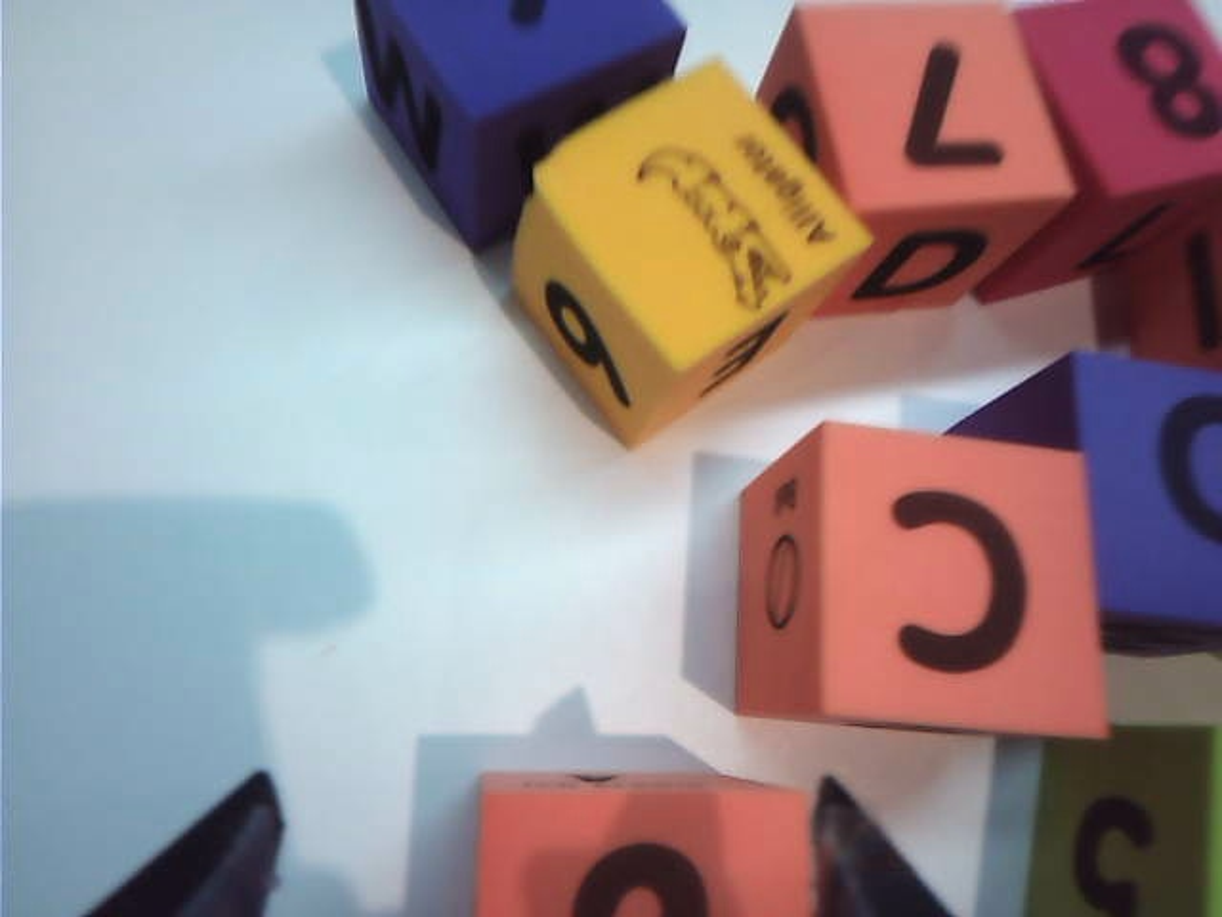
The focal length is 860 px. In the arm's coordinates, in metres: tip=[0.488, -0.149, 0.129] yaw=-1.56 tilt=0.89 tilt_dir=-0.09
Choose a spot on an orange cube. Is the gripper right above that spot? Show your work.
Orange cube: pixel (642, 853)
Going straight down, the gripper lands at: (533, 806)
Error right in the image ~ 0.017 m
Error up in the image ~ -0.006 m
Image right, in the arm's axes = (cos(yaw), sin(yaw)) = (cos(-1.56), sin(-1.56)) = (0.011, -1.000)
Image up, in the arm's axes = (-sin(yaw), cos(yaw)) = (1.000, 0.011)
Move = error right * image right + error up * image up = 0.017 * (0.011, -1.000) + (-0.006) * (1.000, 0.011) = (-0.006, -0.017) m
Goal = tip + move = (0.488, -0.149) + (-0.006, -0.017) = (0.482, -0.166) m
Distance to move = sqrt((-0.006)**2 + (-0.017)**2) = 0.018 m
Lined up (within 0.02 m)? 0.018 < 0.02, so yes
